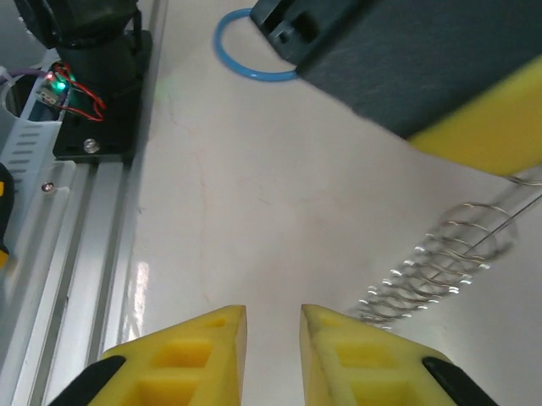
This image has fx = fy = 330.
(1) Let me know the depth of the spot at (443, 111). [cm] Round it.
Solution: ~7 cm
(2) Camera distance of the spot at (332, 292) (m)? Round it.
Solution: ~0.25 m
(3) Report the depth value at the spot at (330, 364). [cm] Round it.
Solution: ~6 cm
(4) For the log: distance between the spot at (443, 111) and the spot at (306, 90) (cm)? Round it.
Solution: ~31 cm
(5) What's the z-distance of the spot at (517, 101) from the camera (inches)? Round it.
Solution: ~3 in
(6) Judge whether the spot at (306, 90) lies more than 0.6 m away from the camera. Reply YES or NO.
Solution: NO
